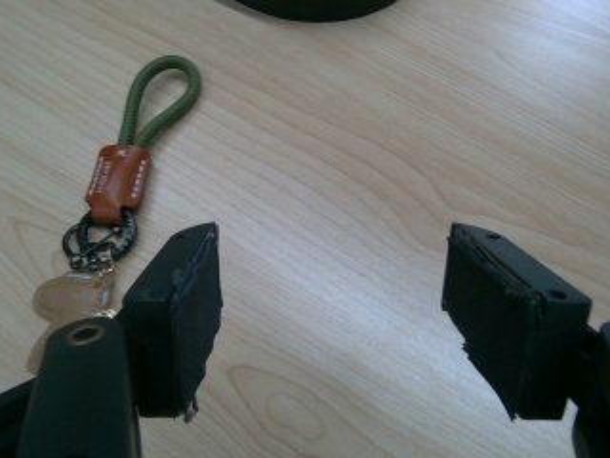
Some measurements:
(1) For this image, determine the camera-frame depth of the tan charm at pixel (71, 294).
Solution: ~7.2 inches
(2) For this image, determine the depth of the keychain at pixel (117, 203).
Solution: ~7.4 inches
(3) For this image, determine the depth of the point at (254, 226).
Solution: ~7.8 inches
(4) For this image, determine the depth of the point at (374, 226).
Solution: ~7.9 inches
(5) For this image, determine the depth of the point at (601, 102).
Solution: ~9.2 inches
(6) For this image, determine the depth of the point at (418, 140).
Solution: ~8.7 inches
